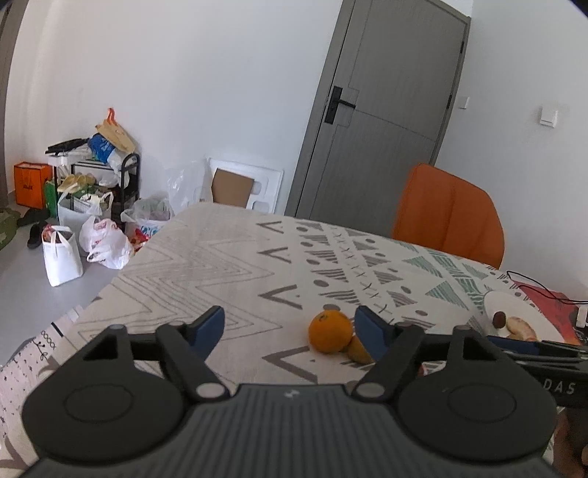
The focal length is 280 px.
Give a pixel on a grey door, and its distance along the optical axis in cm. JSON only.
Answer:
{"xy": [390, 110], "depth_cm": 145.3}

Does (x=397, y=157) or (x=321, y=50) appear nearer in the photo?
(x=321, y=50)

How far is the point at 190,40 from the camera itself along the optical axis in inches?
46.69

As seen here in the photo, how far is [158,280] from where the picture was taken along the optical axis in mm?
249

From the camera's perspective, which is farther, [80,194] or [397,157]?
[397,157]

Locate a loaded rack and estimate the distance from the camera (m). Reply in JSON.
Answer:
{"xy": [92, 191], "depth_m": 1.248}

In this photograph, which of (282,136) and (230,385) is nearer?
(230,385)

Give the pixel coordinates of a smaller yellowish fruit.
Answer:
(358, 349)

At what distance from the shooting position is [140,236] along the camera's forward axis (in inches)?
53.63

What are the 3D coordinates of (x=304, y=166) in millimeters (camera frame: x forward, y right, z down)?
(1602, 74, -483)

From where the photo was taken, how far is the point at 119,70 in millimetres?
1203

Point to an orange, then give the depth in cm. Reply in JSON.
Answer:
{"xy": [330, 331], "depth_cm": 21.5}

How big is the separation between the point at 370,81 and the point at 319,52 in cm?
34.7

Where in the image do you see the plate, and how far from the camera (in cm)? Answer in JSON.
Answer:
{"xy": [515, 305], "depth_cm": 32.8}

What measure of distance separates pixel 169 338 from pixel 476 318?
395mm

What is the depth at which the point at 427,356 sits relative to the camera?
0.087 meters

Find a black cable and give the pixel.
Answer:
(544, 291)

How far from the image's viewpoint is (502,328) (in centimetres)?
30.3

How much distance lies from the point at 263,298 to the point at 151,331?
0.115 meters

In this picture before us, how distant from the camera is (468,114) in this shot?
126.2 centimetres

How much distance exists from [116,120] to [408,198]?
173.4cm

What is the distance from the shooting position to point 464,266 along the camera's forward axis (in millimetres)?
494

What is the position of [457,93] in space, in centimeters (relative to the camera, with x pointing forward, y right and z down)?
(135.3, 109.7, -101.2)
